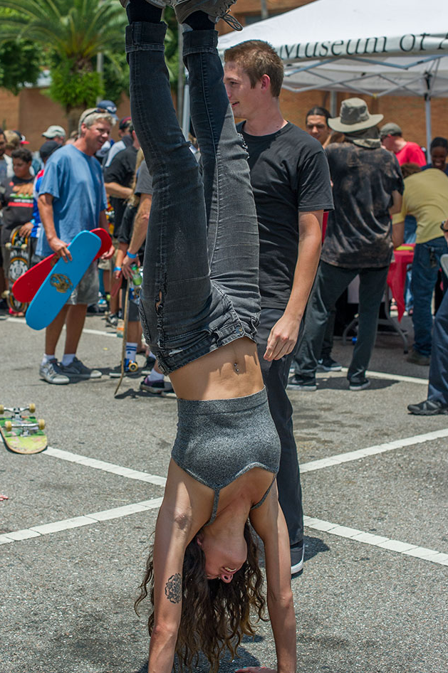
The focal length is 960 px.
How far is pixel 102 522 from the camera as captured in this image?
15.0ft

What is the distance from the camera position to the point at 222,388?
281cm

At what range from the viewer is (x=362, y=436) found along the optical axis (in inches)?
248

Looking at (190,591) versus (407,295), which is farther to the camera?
(407,295)

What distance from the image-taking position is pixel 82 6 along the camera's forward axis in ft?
111

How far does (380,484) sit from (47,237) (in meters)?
3.56

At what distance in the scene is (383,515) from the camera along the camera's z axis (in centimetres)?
478

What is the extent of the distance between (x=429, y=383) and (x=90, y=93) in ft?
101

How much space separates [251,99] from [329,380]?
187 inches

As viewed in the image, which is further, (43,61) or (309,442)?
(43,61)

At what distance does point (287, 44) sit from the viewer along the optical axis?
381 inches

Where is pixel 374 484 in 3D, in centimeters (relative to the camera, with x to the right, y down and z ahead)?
(82, 81, 528)

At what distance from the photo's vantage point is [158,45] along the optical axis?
8.86ft

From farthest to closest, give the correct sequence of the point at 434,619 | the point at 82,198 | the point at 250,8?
the point at 250,8, the point at 82,198, the point at 434,619

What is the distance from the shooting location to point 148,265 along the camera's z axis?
274 centimetres

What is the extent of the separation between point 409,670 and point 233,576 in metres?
0.78

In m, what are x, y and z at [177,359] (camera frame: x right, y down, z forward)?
(-0.14, 0.07, 2.80)

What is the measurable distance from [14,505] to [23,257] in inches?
274

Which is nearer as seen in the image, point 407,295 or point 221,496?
point 221,496

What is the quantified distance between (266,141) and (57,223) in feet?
13.7

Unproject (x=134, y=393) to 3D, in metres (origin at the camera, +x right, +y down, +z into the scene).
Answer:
(-0.70, 0.45, 7.50)

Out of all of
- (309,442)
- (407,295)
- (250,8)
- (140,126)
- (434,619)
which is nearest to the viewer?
(140,126)

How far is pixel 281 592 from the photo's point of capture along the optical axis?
2.97 meters
